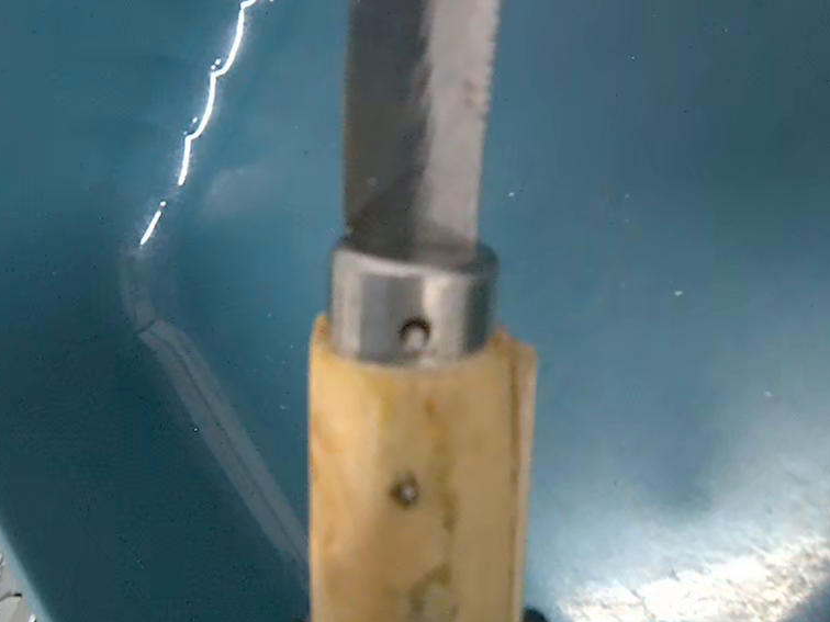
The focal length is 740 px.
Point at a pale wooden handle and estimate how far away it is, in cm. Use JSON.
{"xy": [421, 436], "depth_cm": 6.5}
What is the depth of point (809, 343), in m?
0.140
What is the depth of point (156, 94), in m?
0.208
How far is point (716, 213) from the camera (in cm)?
14.5
